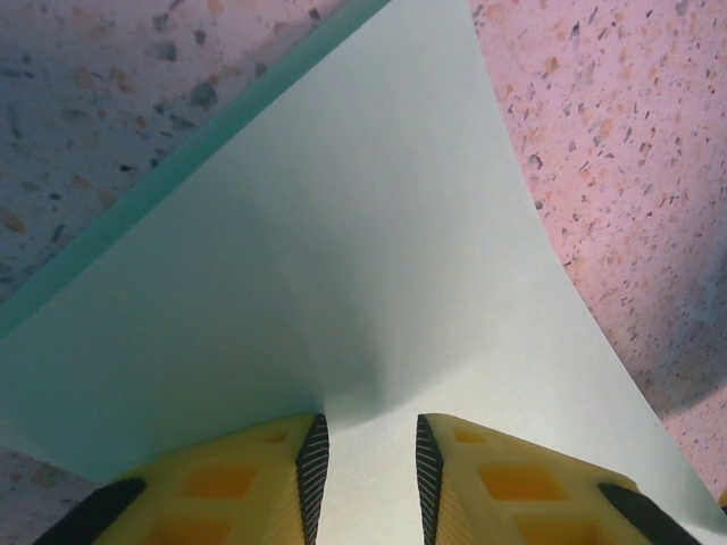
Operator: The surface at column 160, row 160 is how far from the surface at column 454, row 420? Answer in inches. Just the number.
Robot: 2.6
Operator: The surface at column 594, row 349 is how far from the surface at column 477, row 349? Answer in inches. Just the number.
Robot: 2.0
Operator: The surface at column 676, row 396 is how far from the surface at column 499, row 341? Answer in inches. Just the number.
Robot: 4.6
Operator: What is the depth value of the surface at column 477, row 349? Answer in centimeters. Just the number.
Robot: 10.8
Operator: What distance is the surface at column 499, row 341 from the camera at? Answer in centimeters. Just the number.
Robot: 11.0
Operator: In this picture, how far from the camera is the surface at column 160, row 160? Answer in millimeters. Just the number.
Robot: 63
